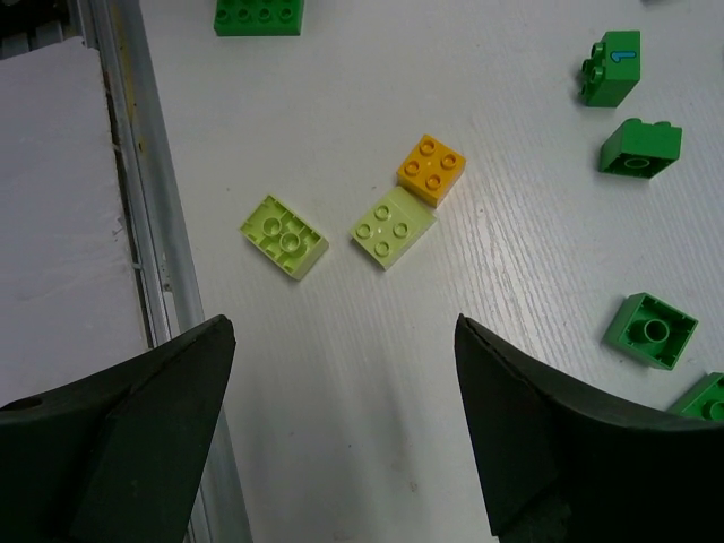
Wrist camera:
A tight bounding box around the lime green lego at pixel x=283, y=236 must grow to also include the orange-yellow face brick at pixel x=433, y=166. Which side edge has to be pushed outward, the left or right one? right
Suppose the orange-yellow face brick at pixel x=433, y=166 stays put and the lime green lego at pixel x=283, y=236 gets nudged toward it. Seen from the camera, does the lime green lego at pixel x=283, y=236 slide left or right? right
